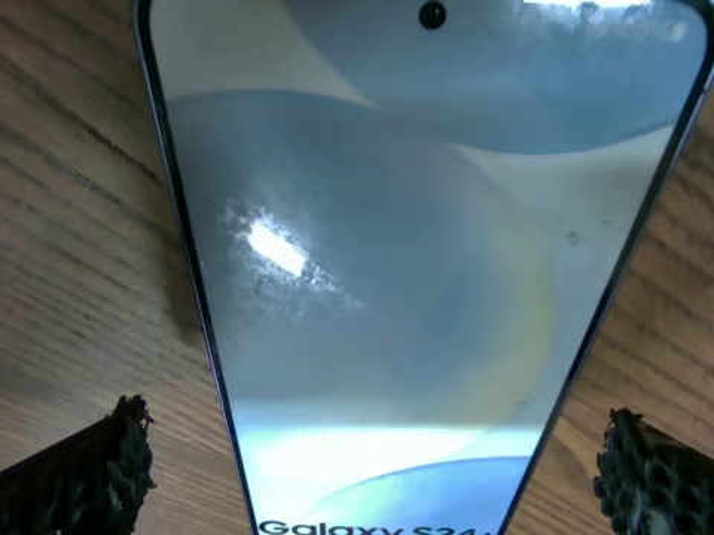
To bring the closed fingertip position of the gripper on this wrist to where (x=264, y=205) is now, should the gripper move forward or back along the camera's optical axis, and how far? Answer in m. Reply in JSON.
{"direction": "back", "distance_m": 0.017}

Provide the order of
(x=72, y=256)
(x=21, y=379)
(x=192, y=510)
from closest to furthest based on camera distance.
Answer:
(x=72, y=256) → (x=21, y=379) → (x=192, y=510)

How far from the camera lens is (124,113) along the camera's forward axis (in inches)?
3.06

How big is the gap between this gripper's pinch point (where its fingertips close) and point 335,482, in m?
0.04

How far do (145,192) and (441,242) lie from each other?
52mm

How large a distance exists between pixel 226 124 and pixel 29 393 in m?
0.10

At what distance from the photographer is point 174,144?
2.87 inches

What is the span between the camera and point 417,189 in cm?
7.5

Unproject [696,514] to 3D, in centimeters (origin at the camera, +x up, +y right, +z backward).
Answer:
(-3.7, 5.0, -6.8)

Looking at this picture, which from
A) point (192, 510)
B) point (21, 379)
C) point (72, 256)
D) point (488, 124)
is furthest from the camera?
point (192, 510)

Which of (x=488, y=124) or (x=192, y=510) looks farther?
(x=192, y=510)

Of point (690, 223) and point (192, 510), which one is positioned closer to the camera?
point (690, 223)

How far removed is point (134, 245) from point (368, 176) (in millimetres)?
49

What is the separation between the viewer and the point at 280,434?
0.12 m

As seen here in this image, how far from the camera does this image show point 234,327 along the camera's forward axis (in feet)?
0.31

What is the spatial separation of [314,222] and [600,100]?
4.6 cm

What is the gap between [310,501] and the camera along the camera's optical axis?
132 millimetres

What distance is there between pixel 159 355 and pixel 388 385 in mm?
53

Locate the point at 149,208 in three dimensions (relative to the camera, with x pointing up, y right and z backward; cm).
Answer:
(1.1, -3.7, -8.8)

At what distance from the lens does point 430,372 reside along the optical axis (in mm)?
100

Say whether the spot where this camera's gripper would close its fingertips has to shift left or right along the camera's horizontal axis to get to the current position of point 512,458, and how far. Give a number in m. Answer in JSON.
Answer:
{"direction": "right", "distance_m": 0.034}

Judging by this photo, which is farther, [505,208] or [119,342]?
[119,342]

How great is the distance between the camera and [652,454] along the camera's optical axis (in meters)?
0.08

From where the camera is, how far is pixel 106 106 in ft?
0.25

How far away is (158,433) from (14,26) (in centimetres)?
9.9

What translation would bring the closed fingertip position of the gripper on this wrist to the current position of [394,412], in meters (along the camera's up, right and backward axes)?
(0.001, 0.005, -0.013)

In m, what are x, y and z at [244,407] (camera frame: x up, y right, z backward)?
(-0.031, -0.025, -0.109)
